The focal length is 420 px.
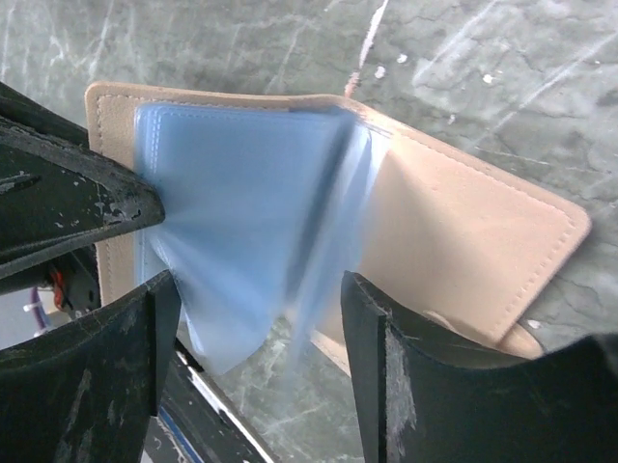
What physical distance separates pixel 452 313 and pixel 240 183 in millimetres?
84

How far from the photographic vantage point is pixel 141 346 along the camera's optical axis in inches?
4.07

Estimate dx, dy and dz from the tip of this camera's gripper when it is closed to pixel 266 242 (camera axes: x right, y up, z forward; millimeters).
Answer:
(1, 14, 6)

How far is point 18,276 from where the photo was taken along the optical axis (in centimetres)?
31.3

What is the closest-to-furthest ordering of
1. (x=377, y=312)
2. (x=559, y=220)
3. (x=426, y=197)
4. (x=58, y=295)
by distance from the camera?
(x=377, y=312), (x=559, y=220), (x=426, y=197), (x=58, y=295)

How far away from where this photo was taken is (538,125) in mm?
122

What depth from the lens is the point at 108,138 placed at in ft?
0.378

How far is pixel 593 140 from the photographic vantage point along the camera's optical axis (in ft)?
0.379

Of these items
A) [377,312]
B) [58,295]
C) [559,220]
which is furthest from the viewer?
[58,295]

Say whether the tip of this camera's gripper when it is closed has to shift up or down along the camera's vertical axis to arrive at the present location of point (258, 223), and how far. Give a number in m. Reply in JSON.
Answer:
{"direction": "up", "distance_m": 0.021}

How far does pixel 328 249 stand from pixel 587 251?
8.8 cm

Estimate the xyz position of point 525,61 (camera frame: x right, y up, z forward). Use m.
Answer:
(0.060, 0.048, 0.121)

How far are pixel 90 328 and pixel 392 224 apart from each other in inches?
4.15

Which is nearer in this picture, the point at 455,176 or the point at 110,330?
the point at 110,330

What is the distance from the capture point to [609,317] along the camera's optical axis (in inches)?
4.78

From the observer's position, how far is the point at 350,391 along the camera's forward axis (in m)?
0.184

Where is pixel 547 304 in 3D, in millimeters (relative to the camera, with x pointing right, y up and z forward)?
(71, -22, 130)

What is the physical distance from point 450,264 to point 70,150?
12.3cm

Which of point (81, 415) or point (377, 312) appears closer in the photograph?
point (81, 415)

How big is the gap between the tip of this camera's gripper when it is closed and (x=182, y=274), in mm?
28

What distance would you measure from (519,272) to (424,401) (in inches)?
3.14

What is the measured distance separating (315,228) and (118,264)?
0.246 feet

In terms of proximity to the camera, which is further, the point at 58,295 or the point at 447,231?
the point at 58,295

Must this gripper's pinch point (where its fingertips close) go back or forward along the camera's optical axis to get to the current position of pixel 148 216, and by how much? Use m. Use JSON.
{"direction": "back", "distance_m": 0.024}

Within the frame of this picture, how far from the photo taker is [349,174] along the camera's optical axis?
6.23 inches

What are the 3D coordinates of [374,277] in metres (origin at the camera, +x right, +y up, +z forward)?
(0.025, -0.018, 0.164)

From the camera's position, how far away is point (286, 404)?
212mm
